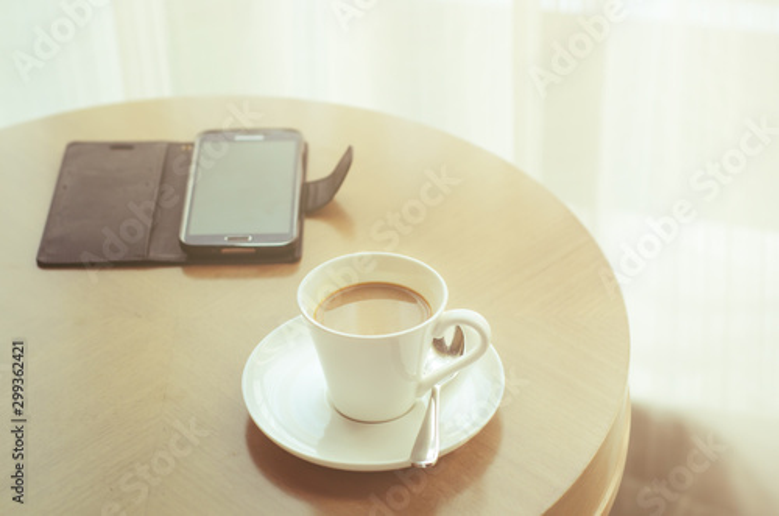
Operator: Is the width of the white coffee cup at pixel [390, 354] above 140 mm?
[1] Yes [2] No
Robot: 2
Operator: Tell me how long the brown leather phone case at pixel [140, 208] is, end to end.
[1] 361 mm [2] 104 mm [3] 194 mm
Robot: 3
Operator: Please check if the smartphone at pixel [245, 192]'s width goes beyond 100 mm.
[1] Yes [2] No
Robot: 2
